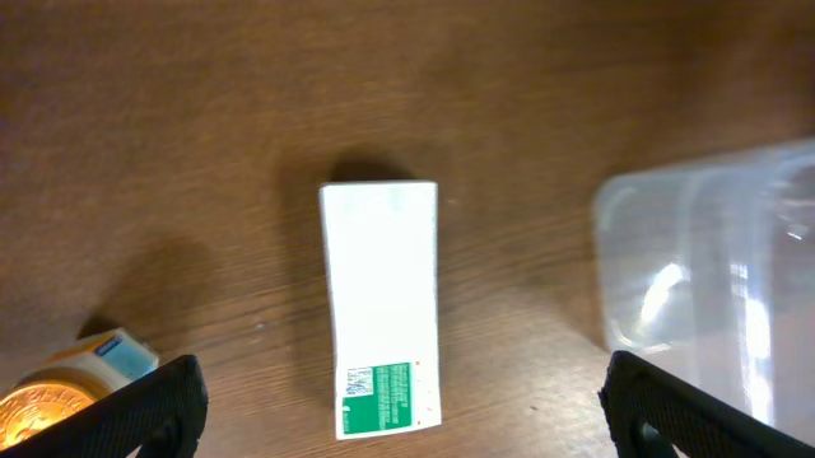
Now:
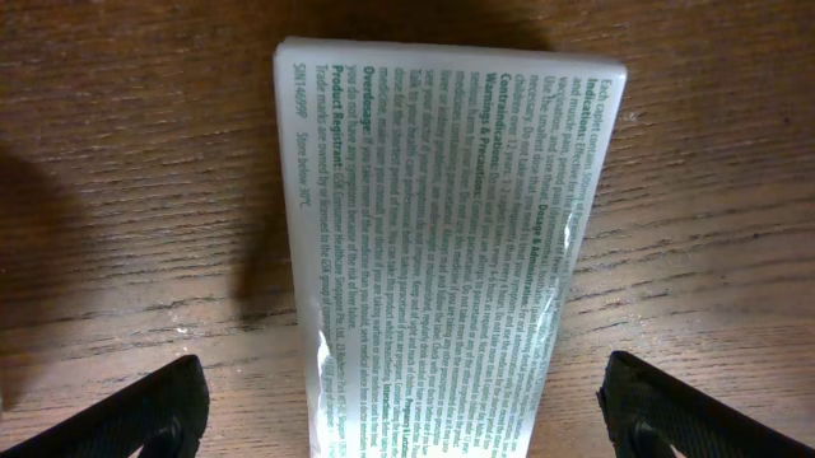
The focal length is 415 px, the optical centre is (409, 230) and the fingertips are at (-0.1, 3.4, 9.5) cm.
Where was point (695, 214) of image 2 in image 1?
[493, 238]
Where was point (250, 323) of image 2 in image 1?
[293, 318]
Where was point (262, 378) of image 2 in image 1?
[300, 353]
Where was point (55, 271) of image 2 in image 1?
[200, 297]
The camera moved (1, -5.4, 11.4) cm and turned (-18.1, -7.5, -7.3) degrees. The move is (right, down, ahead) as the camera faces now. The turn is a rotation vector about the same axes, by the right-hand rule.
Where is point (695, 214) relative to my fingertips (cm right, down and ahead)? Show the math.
Match in image 1: (493, 238)
Lens distortion: small
Without the rotation = (493, 238) rotated by (18.1, 7.5, 7.3) degrees = (564, 117)
Shift in x = 564 - 695 = -131 px
Pixels from centre = 564 - 409 = 155 px
Depth = (focal length * move right - pixels from centre * move ahead) / shift = (415 * 1 - 155 * 11.4) / (-131) = (415 - 1767) / (-131) = -1352 / (-131) = 10.3 cm
Right of the camera = (x - centre x) * depth / focal length = (695 - 409) * 10.3 / 415 = 7.1 cm
Down from the camera = (y - centre y) * depth / focal length = (214 - 230) * 10.3 / 415 = -0.4 cm
From the fingertips = (right, down, depth) - fingertips = (7.1, -0.4, 10.3) - (-0.1, 3.4, 9.5) = (7.2, -3.8, 0.8) cm
Would the fingertips close on that exact spot? no
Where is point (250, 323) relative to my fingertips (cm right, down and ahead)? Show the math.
Match in image 1: (293, 318)
Lens distortion: small
Without the rotation = (293, 318) rotated by (18.1, 7.5, 7.3) degrees = (349, 174)
Shift in y = 174 - 323 = -149 px
Pixels from centre = 174 - 230 = -56 px
Depth = (focal length * move down - pixels from centre * move ahead) / shift = (415 * (-5.4) - (-56) * 11.4) / (-149) = (-2241 - (-638.4)) / (-149) = -1602.6 / (-149) = 10.8 cm
Right of the camera = (x - centre x) * depth / focal length = (250 - 409) * 10.8 / 415 = -4.1 cm
Down from the camera = (y - centre y) * depth / focal length = (323 - 230) * 10.8 / 415 = 2.4 cm
From the fingertips = (right, down, depth) - fingertips = (-4.1, 2.4, 10.8) - (-0.1, 3.4, 9.5) = (-4.0, -1.0, 1.3) cm
Would the fingertips close on that exact spot? maybe
